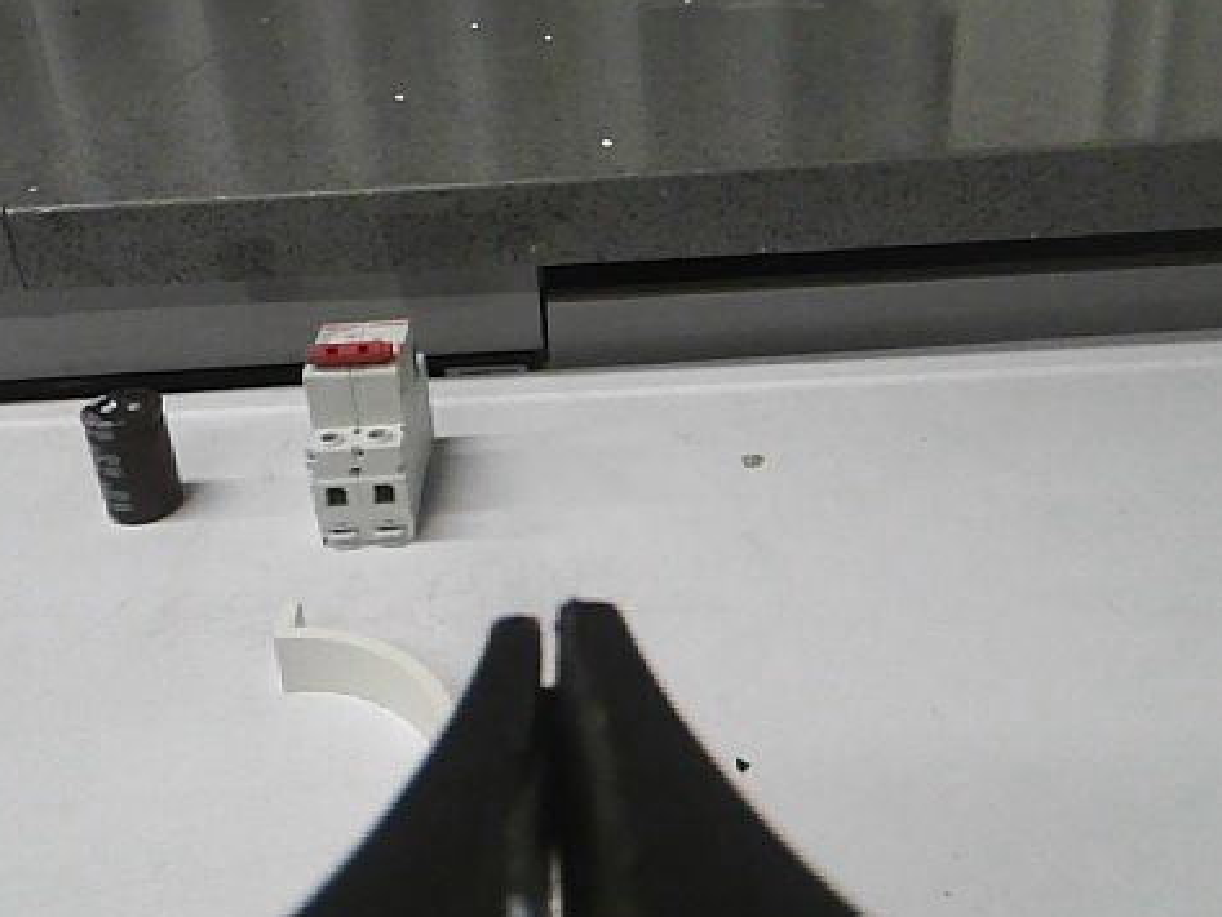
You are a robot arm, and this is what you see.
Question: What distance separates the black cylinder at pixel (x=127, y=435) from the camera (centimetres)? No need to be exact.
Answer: Close to 49 cm.

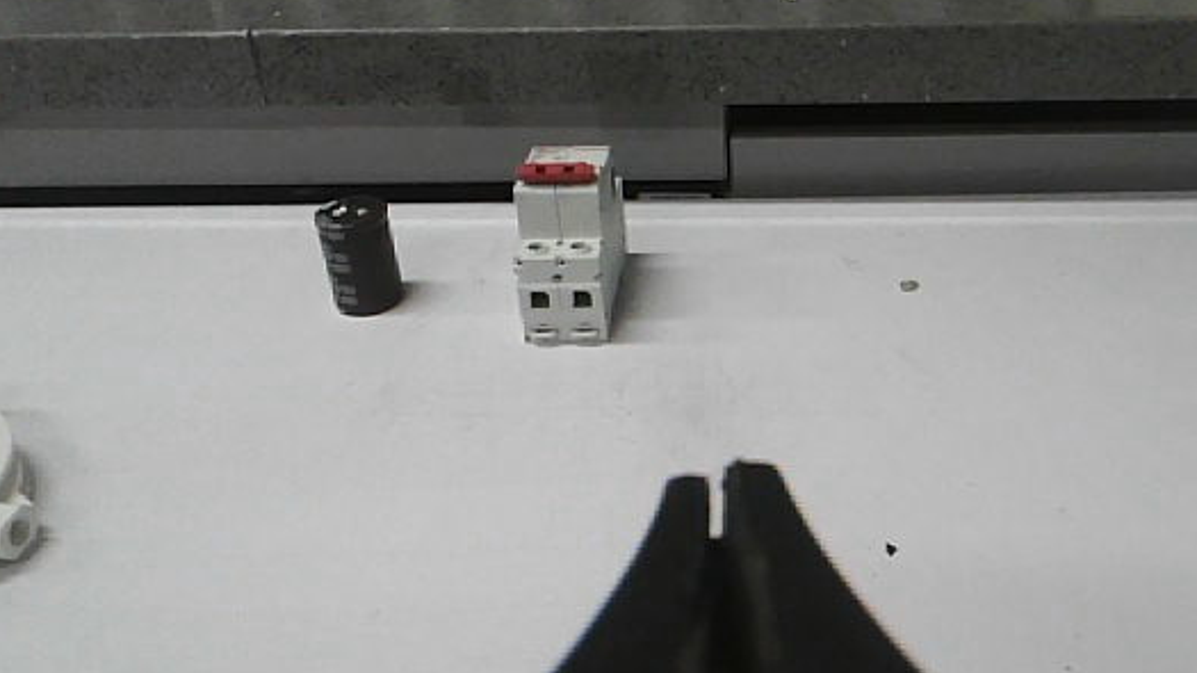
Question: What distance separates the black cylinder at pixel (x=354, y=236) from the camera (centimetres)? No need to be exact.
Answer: Close to 48 cm.

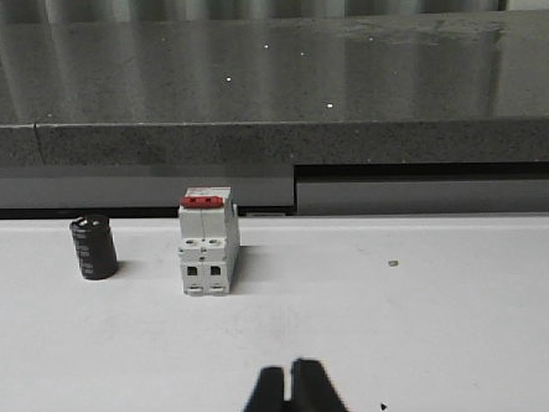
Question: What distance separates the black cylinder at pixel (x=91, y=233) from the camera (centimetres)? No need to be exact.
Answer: Close to 48 cm.

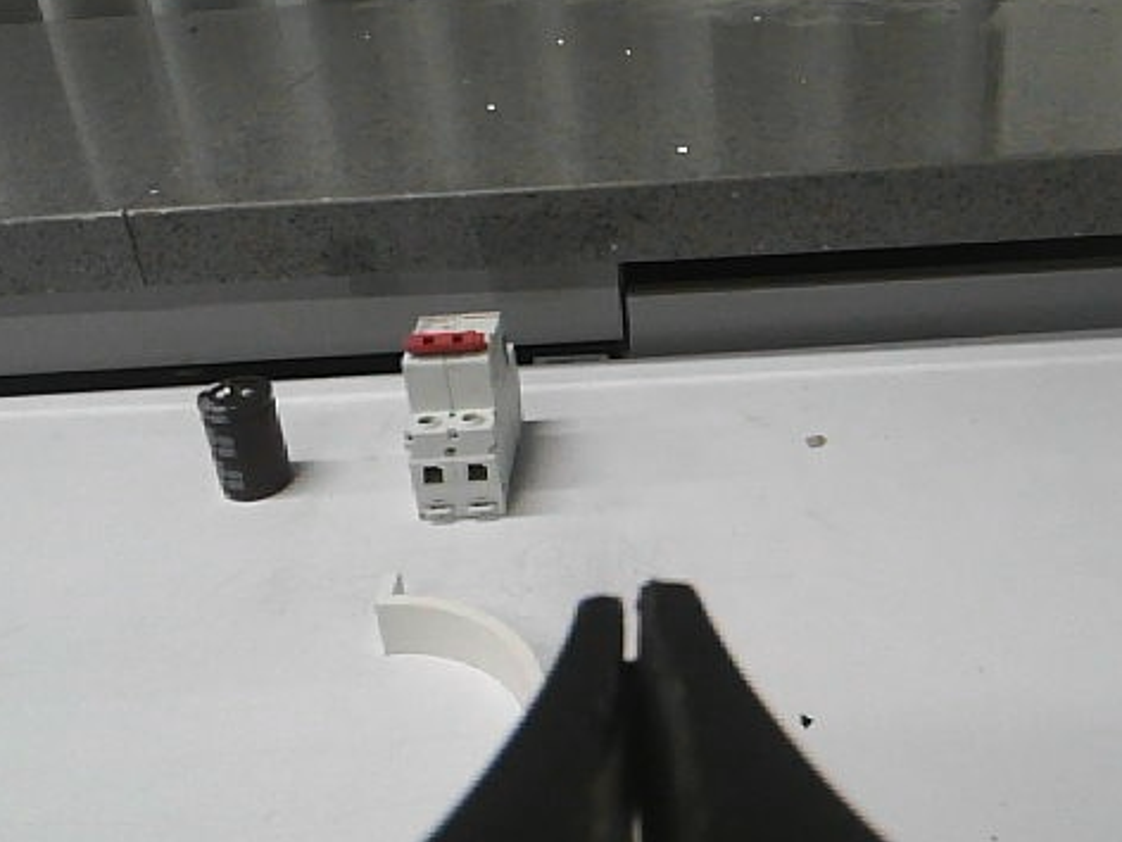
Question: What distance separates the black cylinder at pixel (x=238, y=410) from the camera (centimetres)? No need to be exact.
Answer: Close to 48 cm.

